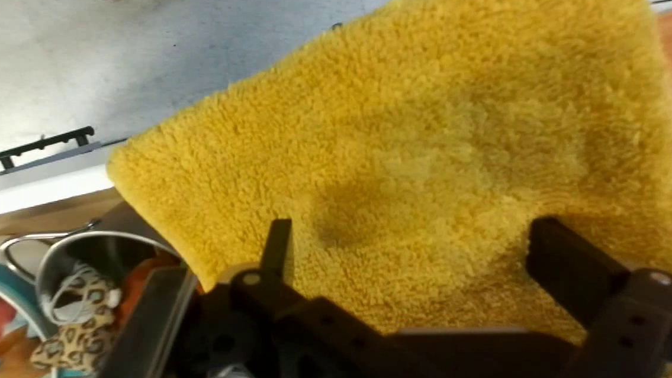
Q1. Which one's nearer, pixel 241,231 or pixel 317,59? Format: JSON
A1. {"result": "pixel 317,59"}

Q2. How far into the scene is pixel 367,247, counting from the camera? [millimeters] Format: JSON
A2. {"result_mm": 158}

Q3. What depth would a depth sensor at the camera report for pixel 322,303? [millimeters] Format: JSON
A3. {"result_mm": 96}

